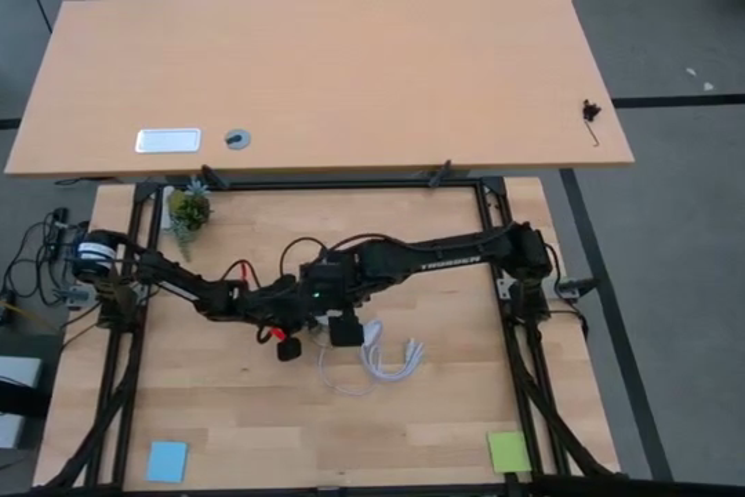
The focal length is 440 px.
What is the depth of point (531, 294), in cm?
85.4
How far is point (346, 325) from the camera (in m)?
0.810
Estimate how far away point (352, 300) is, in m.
0.775
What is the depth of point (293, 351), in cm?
91.1
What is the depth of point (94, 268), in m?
0.673
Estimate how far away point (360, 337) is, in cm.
80.7
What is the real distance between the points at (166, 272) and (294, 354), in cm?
32.4
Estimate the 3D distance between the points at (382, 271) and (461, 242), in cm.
12.8
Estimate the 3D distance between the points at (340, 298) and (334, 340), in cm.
8.1
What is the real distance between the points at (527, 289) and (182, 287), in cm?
63.0
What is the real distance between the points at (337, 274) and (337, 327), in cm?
14.0
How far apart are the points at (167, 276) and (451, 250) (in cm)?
46.2
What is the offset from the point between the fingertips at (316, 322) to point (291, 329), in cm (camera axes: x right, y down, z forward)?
-5.3, 0.1, -7.9
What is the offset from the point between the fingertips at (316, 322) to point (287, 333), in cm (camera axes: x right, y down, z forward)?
-6.2, 1.1, -7.4
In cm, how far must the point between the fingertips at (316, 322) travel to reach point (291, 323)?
10.5
